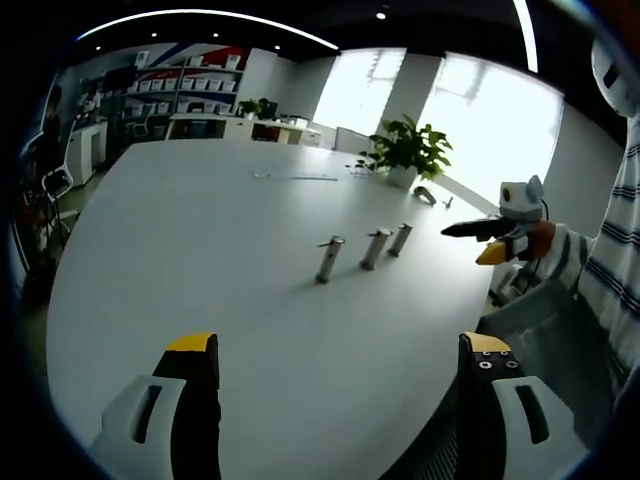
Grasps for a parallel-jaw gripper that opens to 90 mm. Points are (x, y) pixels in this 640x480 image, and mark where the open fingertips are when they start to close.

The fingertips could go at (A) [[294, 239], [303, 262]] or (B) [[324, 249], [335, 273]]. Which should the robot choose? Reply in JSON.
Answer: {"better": "B", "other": "slips"}

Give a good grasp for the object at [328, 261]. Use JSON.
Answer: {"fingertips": [[324, 250], [335, 270]]}

